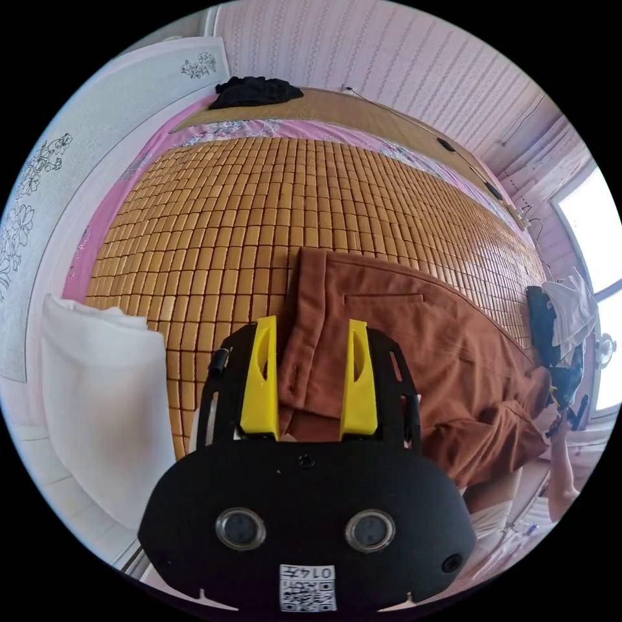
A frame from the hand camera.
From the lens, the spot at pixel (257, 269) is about 9.4 inches away.
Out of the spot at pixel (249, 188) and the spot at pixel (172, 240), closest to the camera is the spot at pixel (172, 240).
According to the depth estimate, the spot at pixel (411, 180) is 15.5 inches from the camera.
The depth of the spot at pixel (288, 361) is 8.2 inches.
